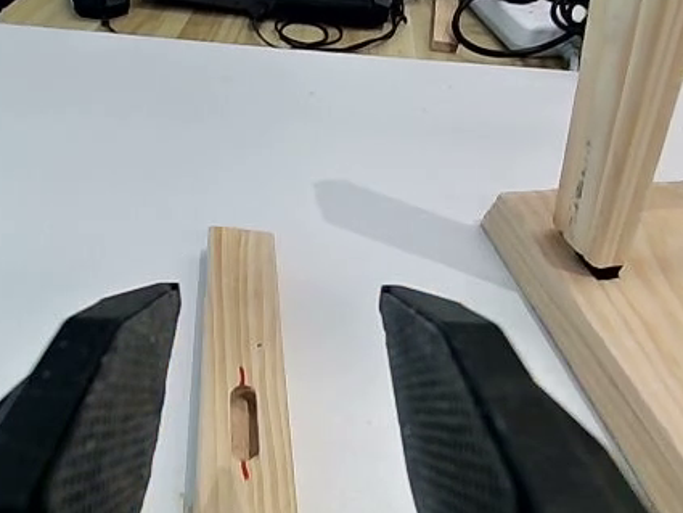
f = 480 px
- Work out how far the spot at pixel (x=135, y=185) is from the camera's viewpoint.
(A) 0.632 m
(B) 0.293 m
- (B) 0.293 m
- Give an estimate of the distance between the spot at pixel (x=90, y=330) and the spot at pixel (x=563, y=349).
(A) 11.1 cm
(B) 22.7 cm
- (B) 22.7 cm
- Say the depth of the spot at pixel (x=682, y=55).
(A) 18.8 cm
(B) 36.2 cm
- (A) 18.8 cm
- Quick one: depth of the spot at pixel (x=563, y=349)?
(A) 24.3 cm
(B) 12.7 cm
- (A) 24.3 cm
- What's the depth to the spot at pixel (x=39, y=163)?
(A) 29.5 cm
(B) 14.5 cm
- (A) 29.5 cm
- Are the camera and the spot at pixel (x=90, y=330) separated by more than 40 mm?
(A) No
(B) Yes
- (B) Yes
